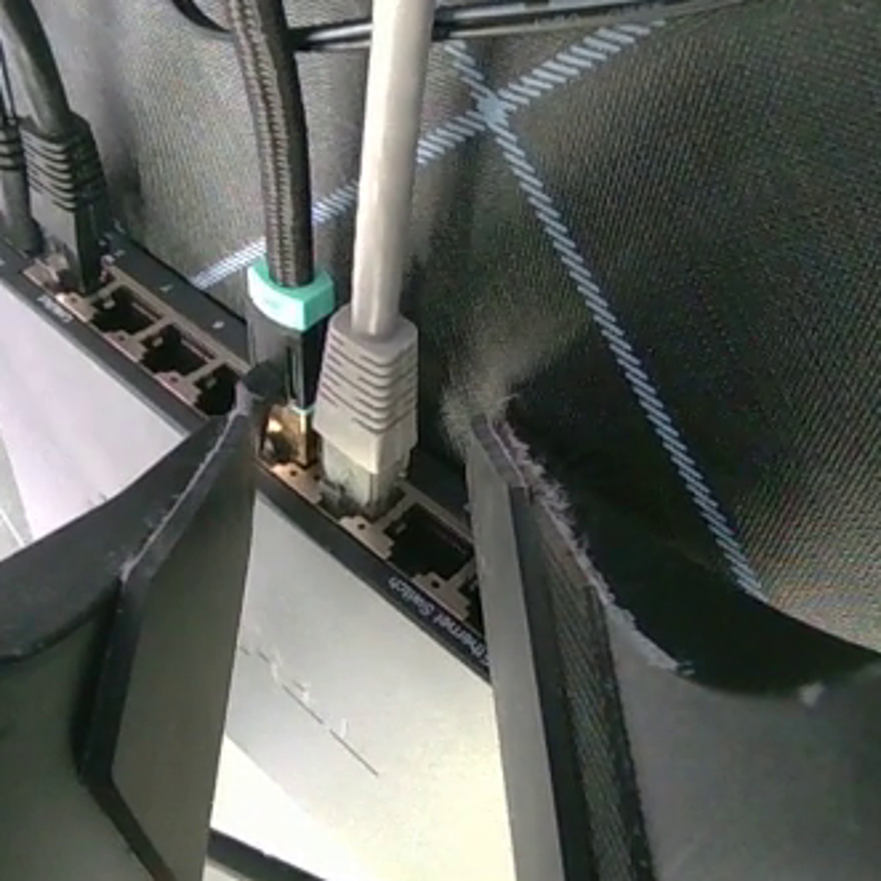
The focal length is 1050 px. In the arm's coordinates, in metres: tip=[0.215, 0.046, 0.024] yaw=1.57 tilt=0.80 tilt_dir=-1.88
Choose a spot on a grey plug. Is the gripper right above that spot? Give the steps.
Grey plug: at (371, 389)
Spot straight below the gripper: (359, 438)
Error right in the image ≈ 0.004 m
Error up in the image ≈ 0.012 m
Image right, in the arm's axes = (cos(yaw), sin(yaw)) = (cos(1.57), sin(1.57)) = (0.001, 1.000)
Image up, in the arm's axes = (-sin(yaw), cos(yaw)) = (-1.000, 0.001)
Move = error right · image right + error up · image up = 0.004 · (0.001, 1.000) + 0.012 · (-1.000, 0.001) = (-0.012, 0.004) m
New position = tip + move = (0.215, 0.046) + (-0.012, 0.004) = (0.203, 0.050) m
Length of the move = √((-0.012)² + 0.004²) = 0.013 m
Lined up (within 0.02 m)? 0.013 < 0.02, so yes
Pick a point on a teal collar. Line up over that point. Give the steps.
Teal collar: at (291, 296)
Spot straight below the gripper: (359, 438)
Error right in the image ≈ -0.010 m
Error up in the image ≈ 0.021 m
Image right, in the arm's axes = (cos(yaw), sin(yaw)) = (cos(1.57), sin(1.57)) = (0.001, 1.000)
Image up, in the arm's axes = (-sin(yaw), cos(yaw)) = (-1.000, 0.001)
Move = error right · image right + error up · image up = -0.010 · (0.001, 1.000) + 0.021 · (-1.000, 0.001) = (-0.021, -0.010) m
New position = tip + move = (0.215, 0.046) + (-0.021, -0.010) = (0.194, 0.036) m
Length of the move = √((-0.021)² + (-0.010)²) = 0.023 m
Lined up before the move (within 0.02 m)? 0.023 ≥ 0.02, so no
